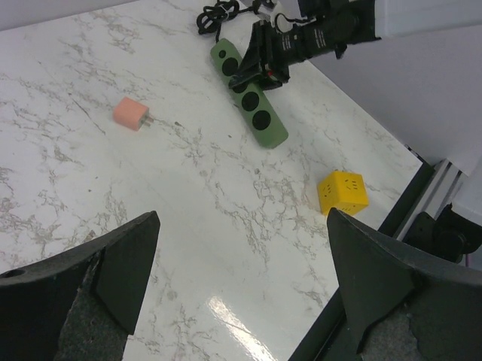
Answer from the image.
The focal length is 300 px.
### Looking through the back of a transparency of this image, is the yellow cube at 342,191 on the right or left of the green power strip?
left

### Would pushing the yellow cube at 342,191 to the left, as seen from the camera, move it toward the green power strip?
yes

